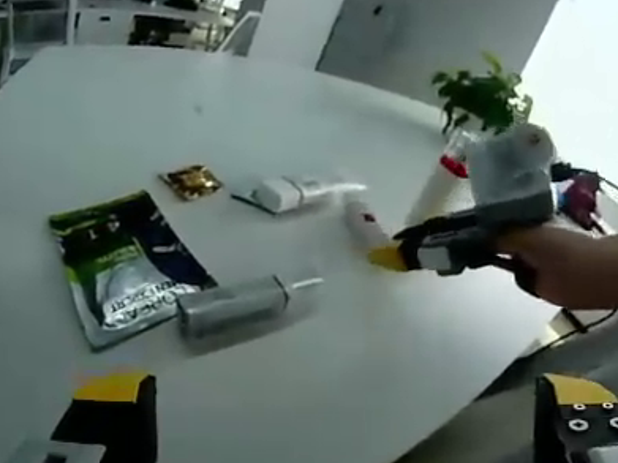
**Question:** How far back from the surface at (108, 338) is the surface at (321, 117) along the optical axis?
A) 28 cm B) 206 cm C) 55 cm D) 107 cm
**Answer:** C

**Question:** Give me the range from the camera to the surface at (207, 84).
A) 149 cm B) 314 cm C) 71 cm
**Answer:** C

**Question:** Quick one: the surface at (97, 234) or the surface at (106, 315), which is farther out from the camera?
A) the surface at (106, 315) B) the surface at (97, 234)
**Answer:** B

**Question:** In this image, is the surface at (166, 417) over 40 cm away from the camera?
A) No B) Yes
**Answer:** A

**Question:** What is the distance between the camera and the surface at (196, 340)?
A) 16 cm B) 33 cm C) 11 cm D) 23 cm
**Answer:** D

